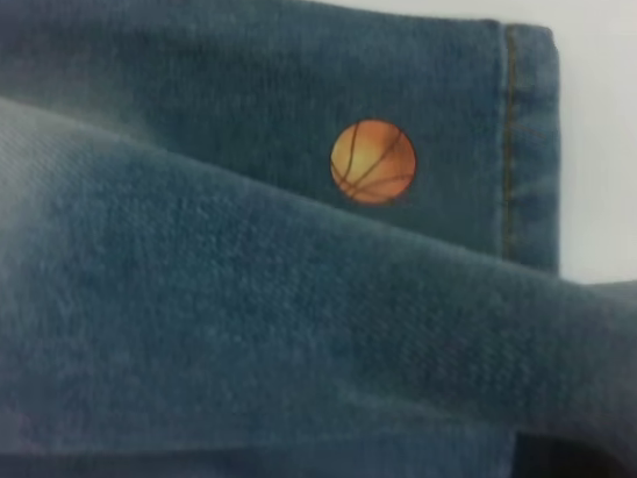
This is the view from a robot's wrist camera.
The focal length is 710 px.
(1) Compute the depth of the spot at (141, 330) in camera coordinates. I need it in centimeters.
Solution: 13 centimeters
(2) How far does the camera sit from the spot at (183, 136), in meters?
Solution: 0.26 meters
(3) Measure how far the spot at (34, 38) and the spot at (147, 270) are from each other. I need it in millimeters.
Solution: 188 millimeters
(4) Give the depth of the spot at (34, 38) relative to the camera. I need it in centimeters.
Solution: 28 centimeters
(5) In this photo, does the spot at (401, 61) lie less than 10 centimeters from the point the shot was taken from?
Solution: no
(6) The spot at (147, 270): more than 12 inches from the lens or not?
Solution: no
